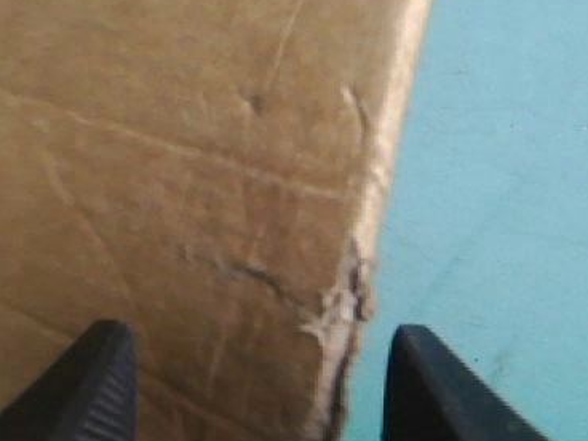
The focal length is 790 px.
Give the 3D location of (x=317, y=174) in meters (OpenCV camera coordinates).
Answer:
(0.003, -0.007, 0.113)

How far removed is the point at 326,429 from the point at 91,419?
37mm

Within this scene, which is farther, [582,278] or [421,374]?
[582,278]

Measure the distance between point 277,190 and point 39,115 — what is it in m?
0.047

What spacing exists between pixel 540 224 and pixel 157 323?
14.5cm

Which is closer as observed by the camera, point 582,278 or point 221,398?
point 221,398

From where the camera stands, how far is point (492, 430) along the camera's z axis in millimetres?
91

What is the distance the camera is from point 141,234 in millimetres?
126

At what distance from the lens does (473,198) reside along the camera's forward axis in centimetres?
23.0

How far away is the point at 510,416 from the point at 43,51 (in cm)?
9.2

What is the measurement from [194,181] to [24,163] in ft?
0.115

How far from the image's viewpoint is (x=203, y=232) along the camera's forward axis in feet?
0.398

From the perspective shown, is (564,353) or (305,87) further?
(564,353)

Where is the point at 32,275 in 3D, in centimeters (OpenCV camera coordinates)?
(-4.6, 1.0, 13.7)

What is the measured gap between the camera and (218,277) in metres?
0.121

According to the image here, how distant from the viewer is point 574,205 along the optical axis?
0.237 metres

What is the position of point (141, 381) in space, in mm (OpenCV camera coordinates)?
(-25, 26, 128)

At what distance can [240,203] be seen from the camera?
0.387 feet

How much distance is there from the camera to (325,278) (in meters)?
0.113

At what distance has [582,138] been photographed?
0.234 meters
